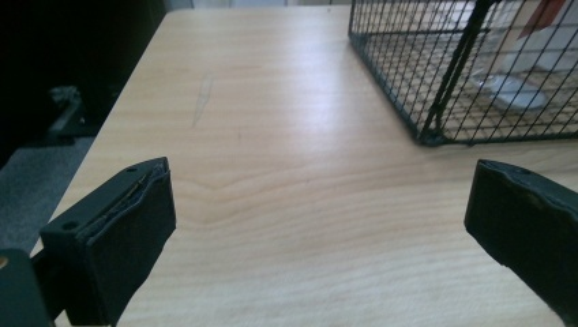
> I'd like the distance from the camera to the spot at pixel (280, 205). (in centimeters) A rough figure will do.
around 18 cm
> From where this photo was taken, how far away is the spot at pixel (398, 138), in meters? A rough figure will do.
around 0.22 m
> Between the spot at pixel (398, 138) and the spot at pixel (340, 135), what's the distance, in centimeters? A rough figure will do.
around 4 cm
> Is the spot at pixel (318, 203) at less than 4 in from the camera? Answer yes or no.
no
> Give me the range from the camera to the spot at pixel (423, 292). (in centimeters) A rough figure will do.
around 14 cm
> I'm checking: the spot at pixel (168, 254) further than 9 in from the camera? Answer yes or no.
no
